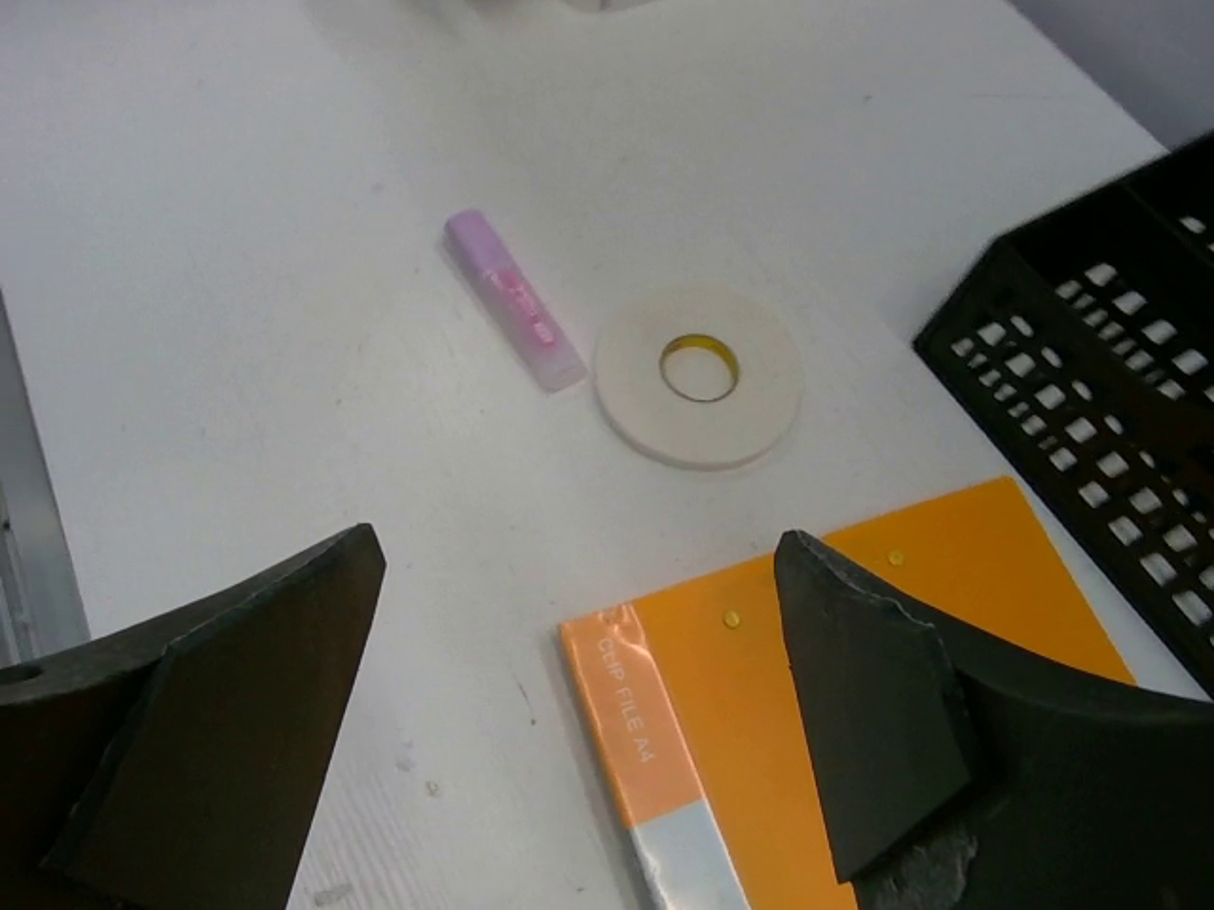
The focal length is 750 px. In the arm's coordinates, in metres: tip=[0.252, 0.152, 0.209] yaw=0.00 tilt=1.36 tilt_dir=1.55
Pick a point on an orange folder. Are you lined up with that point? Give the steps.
Orange folder: pixel (742, 687)
Going straight down, the gripper lands at: (546, 705)
Error right in the image: about 0.083 m
Error up in the image: about 0.007 m
Image right, in the arm's axes = (cos(yaw), sin(yaw)) = (cos(0.00), sin(0.00)) = (1.000, 0.000)
Image up, in the arm's axes = (-sin(yaw), cos(yaw)) = (0.000, 1.000)
Move = error right * image right + error up * image up = 0.083 * (1.000, 0.000) + 0.007 * (0.000, 1.000) = (0.083, 0.007) m
Goal = tip + move = (0.252, 0.152) + (0.083, 0.007) = (0.335, 0.159) m
Distance to move = sqrt(0.083^2 + 0.007^2) = 0.083 m
Lined up (within 0.02 m)? 0.083 >= 0.02, so no
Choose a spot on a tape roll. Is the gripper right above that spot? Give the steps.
Tape roll: pixel (697, 374)
Going straight down, the gripper lands at: (546, 705)
Error right in the image: about 0.071 m
Error up in the image: about 0.169 m
Image right, in the arm's axes = (cos(yaw), sin(yaw)) = (cos(0.00), sin(0.00)) = (1.000, 0.000)
Image up, in the arm's axes = (-sin(yaw), cos(yaw)) = (0.000, 1.000)
Move = error right * image right + error up * image up = 0.071 * (1.000, 0.000) + 0.169 * (0.000, 1.000) = (0.071, 0.169) m
Goal = tip + move = (0.252, 0.152) + (0.071, 0.169) = (0.323, 0.321) m
Distance to move = sqrt(0.071^2 + 0.169^2) = 0.183 m
Lined up (within 0.02 m)? 0.183 >= 0.02, so no
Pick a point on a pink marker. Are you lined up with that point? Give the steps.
Pink marker: pixel (513, 300)
Going straight down, the gripper lands at: (546, 705)
Error right in the image: about -0.027 m
Error up in the image: about 0.200 m
Image right, in the arm's axes = (cos(yaw), sin(yaw)) = (cos(0.00), sin(0.00)) = (1.000, 0.000)
Image up, in the arm's axes = (-sin(yaw), cos(yaw)) = (0.000, 1.000)
Move = error right * image right + error up * image up = -0.027 * (1.000, 0.000) + 0.200 * (0.000, 1.000) = (-0.027, 0.200) m
Goal = tip + move = (0.252, 0.152) + (-0.027, 0.200) = (0.225, 0.352) m
Distance to move = sqrt((-0.027)^2 + 0.200^2) = 0.202 m
Lined up (within 0.02 m)? 0.202 >= 0.02, so no
